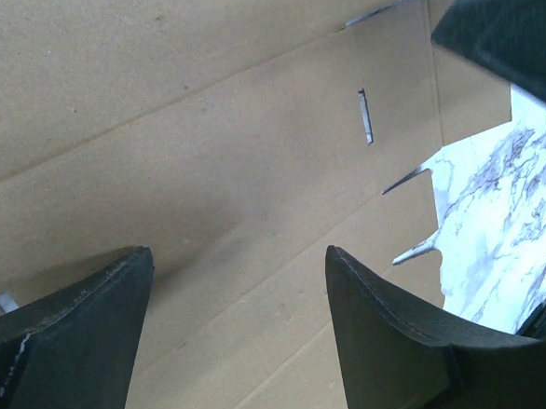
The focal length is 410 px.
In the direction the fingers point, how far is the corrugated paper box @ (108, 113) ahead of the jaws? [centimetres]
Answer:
Approximately 3 cm.
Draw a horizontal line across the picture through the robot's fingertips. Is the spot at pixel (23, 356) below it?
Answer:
Yep.
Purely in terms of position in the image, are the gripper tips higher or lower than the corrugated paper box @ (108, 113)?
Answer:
Lower.
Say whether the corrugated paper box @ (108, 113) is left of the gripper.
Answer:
yep
